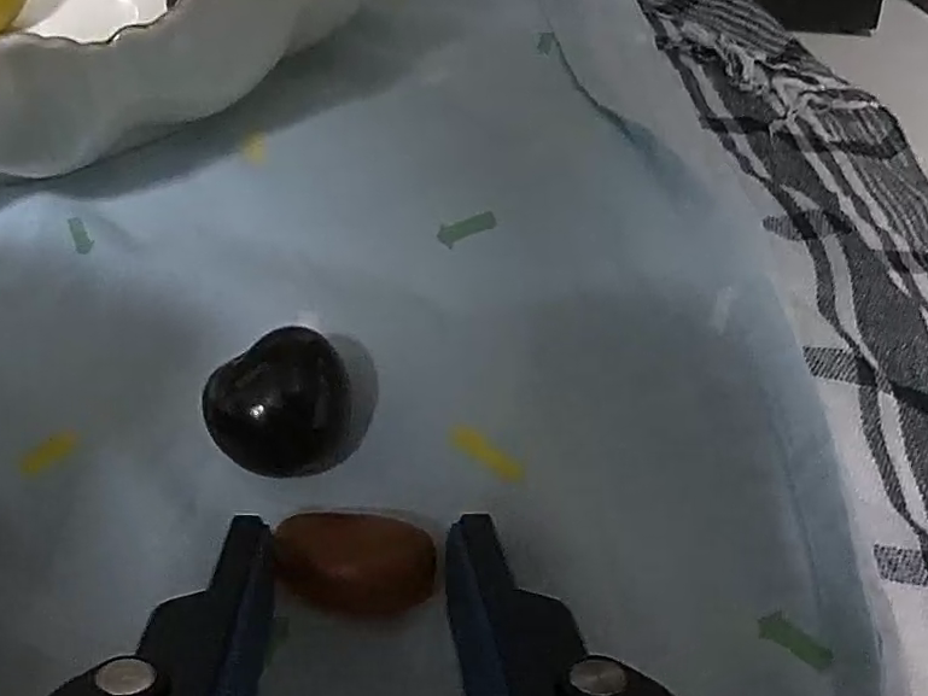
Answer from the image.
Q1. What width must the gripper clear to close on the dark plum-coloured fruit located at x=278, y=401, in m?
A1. roughly 0.028 m

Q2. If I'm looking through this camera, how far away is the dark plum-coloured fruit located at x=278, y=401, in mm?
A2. Somewhere near 133 mm.

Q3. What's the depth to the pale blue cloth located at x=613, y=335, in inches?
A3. The camera is 5.9 in from the pale blue cloth located at x=613, y=335.

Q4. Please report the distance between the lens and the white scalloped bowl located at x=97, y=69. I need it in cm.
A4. The white scalloped bowl located at x=97, y=69 sits about 15.3 cm away.

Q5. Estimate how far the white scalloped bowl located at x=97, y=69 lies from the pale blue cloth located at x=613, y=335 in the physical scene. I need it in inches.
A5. Best guess: 5.0 in.

